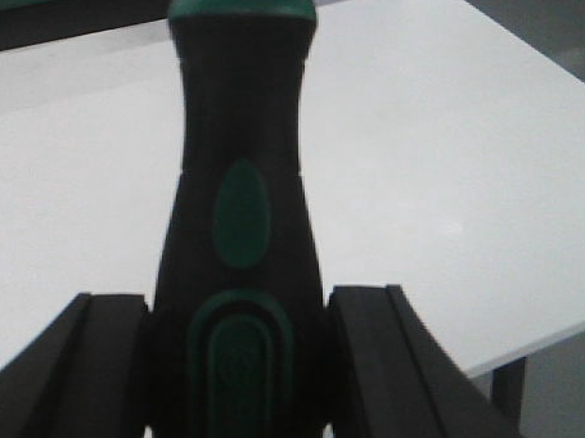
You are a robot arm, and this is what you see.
Query: At what distance from the camera does the surface at (557, 249) appear? Give it in mm. Leave out the unit.
Result: 664
Query: Work out how far the surface at (472, 266) is from the camera's viewpoint. Give it in mm. Leave out the unit.
Result: 642
Query: Is the surface at (79, 32) less than 650 millimetres from the camera? (yes/no)
Result: no
Query: Can you tell how far the surface at (401, 247) is from the camera? Give it in mm. Leave out the unit.
Result: 656
Query: Compute the depth of the surface at (238, 32) in camera coordinates. Give it in mm. Leave out the unit.
Result: 92
Query: Compare the depth of the surface at (34, 99) and the surface at (354, 269). Which is farther?
Result: surface at (34, 99)
Query: what is distance between the surface at (34, 99) and the surface at (472, 266)
Give it in mm. Leave out the unit.
Result: 577
